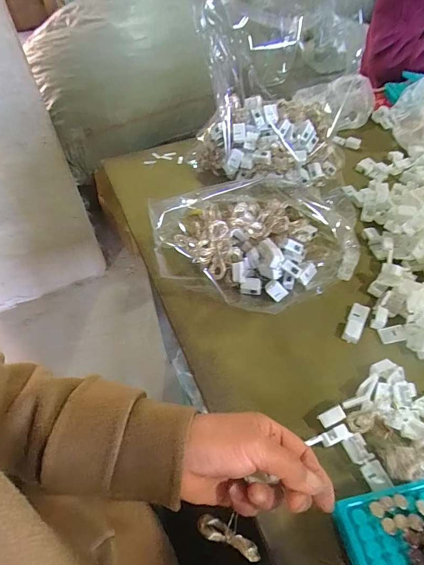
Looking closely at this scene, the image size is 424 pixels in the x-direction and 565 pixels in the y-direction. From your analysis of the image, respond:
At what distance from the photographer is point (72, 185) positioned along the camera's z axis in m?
1.043

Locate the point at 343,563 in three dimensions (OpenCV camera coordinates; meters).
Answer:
(0.110, 0.236, 0.290)

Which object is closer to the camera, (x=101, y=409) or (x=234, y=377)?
(x=101, y=409)

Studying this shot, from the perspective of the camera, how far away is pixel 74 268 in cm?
128.0

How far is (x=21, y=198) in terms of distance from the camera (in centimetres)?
99.4

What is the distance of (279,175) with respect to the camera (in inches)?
22.00

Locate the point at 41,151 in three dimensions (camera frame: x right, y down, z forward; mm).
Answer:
(-462, -352, 927)

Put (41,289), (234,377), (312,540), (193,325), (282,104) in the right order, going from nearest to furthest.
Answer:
(312,540) → (234,377) → (193,325) → (282,104) → (41,289)

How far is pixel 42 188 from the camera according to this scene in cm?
99.7

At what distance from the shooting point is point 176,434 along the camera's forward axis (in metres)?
0.249

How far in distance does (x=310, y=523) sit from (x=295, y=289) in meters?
0.255

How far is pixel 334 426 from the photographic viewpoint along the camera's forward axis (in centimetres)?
34.6

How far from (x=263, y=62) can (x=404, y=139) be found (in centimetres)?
30.3

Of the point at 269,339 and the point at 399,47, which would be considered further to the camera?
the point at 399,47

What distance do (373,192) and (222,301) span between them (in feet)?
1.045

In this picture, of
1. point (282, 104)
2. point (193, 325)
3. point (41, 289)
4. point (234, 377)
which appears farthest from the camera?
point (41, 289)

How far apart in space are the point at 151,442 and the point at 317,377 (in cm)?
21.7

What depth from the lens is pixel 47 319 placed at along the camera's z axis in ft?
4.258

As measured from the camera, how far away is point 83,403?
10.54 inches

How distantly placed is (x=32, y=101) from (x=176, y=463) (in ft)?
3.009

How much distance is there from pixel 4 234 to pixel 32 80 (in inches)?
18.52

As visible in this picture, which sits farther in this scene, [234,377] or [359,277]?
[359,277]

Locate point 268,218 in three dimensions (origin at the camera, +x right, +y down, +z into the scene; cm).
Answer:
(7.2, -8.3, 45.2)
